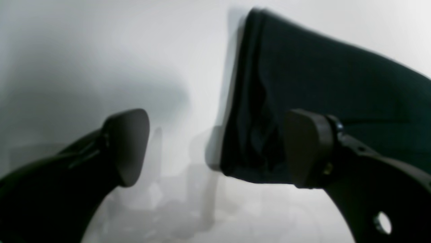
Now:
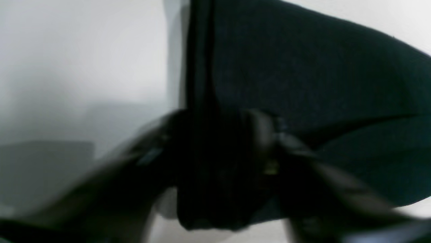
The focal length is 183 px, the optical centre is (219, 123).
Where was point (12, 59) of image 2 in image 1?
[137, 59]
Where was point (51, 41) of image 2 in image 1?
[159, 50]
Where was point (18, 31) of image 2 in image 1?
[142, 43]
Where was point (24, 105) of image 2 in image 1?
[139, 86]
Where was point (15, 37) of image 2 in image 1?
[140, 46]
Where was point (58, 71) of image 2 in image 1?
[160, 68]
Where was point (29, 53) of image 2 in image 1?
[146, 56]
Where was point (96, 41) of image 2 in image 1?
[183, 52]
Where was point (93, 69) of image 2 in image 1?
[179, 68]
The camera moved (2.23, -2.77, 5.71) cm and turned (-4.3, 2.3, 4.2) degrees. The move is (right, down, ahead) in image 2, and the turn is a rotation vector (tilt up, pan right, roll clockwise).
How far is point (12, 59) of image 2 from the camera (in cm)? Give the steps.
In image 1: (137, 59)
Lens distortion: too large to triangulate
Depth ≈ 8.6 cm
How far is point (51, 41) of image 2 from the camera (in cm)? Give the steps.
In image 1: (159, 50)
Lens distortion: small
With the camera's turn undone = (159, 50) rotated by (4.3, -2.3, -4.2) degrees = (143, 37)
Shift in x = 143 - 51 = 92 px
Pixels from centre = 143 - 219 = -76 px
Depth = (focal length · move right - pixels from centre · move ahead) / shift = (183 · 2.23 - (-76) · 5.71) / 92 = (408.09 - (-433.96)) / 92 = 842.05 / 92 = 9.2 cm
